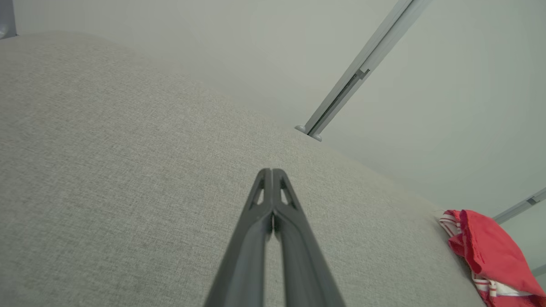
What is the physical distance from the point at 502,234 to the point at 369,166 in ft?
1.582

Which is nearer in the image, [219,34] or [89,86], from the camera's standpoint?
[89,86]

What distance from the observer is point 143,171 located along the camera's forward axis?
203 mm

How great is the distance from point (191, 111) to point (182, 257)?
0.662 feet

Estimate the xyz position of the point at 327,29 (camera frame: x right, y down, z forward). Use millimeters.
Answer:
(151, -344, 617)

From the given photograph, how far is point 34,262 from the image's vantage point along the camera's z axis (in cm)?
12.6

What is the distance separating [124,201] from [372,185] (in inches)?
15.36

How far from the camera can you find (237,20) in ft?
2.013

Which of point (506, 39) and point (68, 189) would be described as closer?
point (68, 189)

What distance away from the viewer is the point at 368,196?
0.372 m

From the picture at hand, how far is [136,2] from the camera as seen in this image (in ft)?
1.959

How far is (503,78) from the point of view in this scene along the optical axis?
0.651 m

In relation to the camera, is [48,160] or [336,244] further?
[336,244]

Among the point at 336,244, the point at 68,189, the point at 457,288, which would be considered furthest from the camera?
the point at 457,288

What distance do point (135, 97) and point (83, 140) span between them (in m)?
0.095

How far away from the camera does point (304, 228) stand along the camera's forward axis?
7.0 cm

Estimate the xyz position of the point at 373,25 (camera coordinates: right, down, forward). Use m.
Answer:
(0.278, -0.353, 0.603)

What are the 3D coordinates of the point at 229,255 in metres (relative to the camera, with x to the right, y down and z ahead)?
(-0.012, 0.029, 0.062)

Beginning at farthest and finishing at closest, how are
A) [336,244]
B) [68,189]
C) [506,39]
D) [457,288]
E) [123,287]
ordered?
[506,39]
[457,288]
[336,244]
[68,189]
[123,287]

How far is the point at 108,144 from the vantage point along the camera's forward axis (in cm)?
20.7

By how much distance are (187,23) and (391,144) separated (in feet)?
2.556

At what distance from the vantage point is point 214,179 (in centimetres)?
23.4

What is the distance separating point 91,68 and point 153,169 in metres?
0.187
